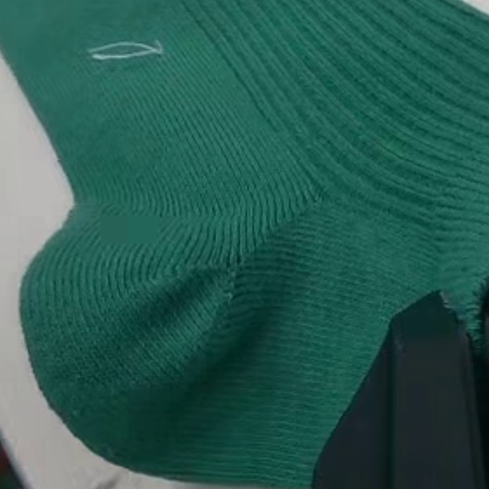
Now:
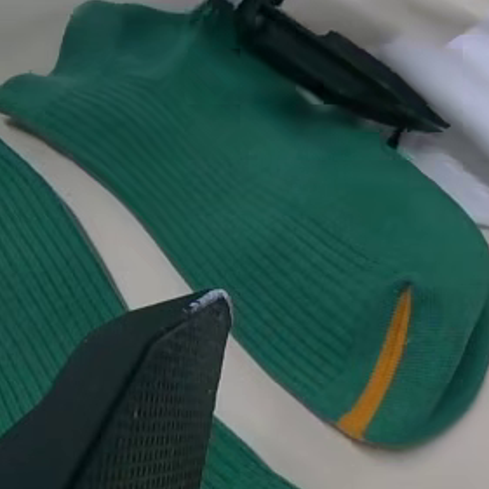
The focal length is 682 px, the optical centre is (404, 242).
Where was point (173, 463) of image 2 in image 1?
on the gripper
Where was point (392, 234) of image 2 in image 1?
out of view
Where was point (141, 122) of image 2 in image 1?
out of view
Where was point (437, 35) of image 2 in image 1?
out of view
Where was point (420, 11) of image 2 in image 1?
out of view
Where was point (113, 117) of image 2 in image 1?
out of view
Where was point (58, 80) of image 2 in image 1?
out of view
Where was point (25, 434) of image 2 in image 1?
on the gripper
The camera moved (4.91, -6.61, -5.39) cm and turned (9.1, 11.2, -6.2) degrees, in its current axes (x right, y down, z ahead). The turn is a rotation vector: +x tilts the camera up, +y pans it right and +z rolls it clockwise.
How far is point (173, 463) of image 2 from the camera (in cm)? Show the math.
In image 1: it moves with the camera, so can't triangulate
Depth by eye: about 7.9 cm
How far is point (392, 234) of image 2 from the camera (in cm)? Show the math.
In image 1: out of view, so can't triangulate
Depth by eye: about 21.8 cm
